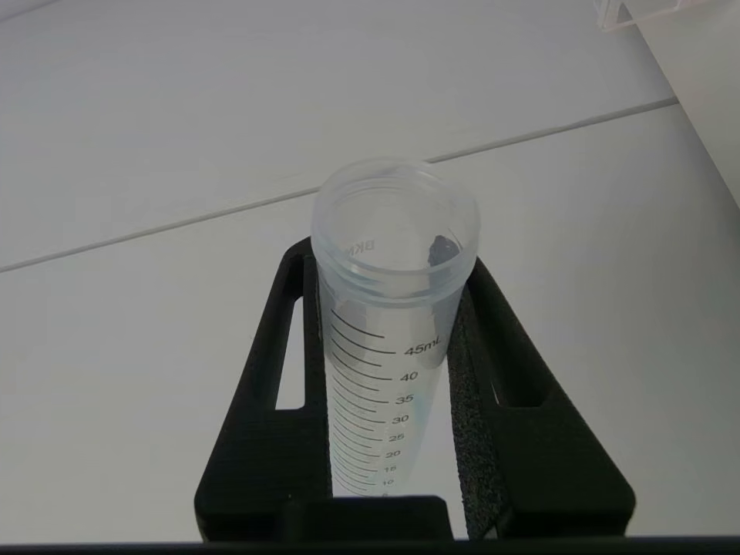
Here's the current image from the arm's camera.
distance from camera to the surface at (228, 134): 46 centimetres
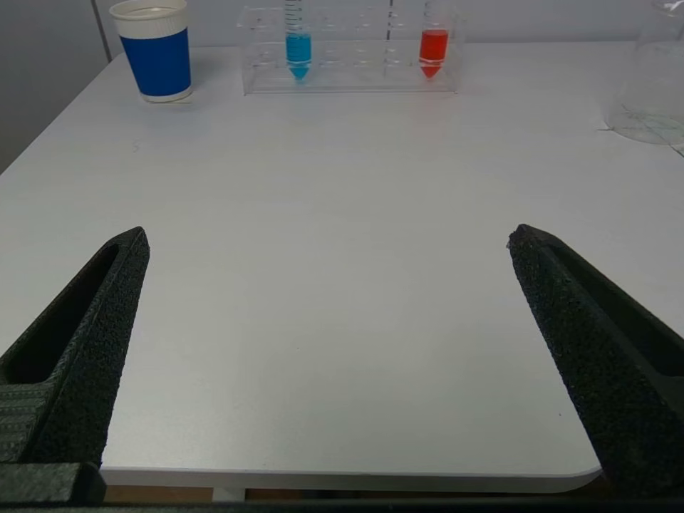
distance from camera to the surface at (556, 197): 38 centimetres
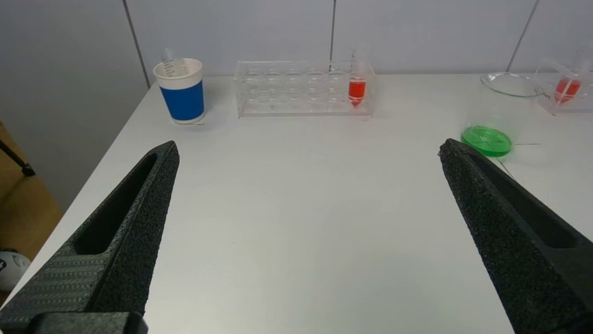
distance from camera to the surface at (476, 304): 33 centimetres
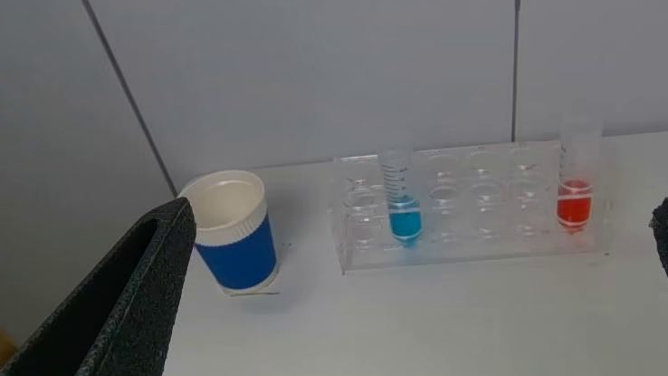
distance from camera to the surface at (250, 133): 67 centimetres
